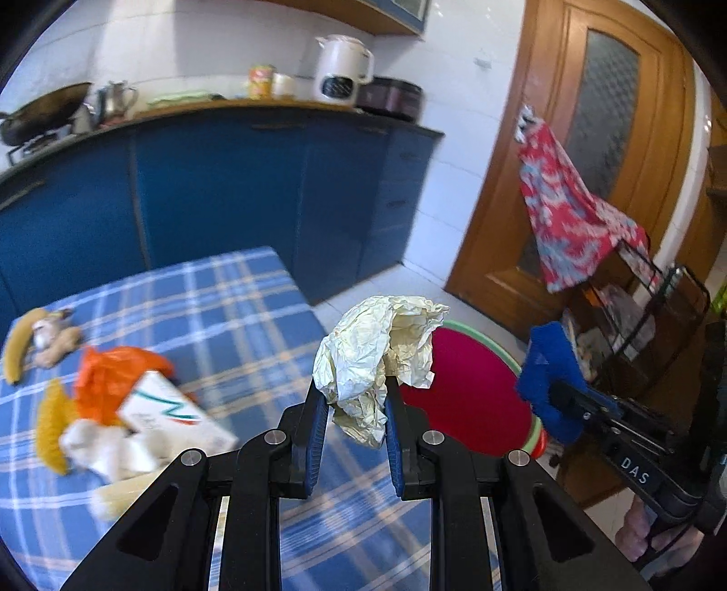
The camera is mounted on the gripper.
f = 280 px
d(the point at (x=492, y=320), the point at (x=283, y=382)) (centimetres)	131.1
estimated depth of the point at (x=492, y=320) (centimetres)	132.7
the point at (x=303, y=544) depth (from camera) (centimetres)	15.3
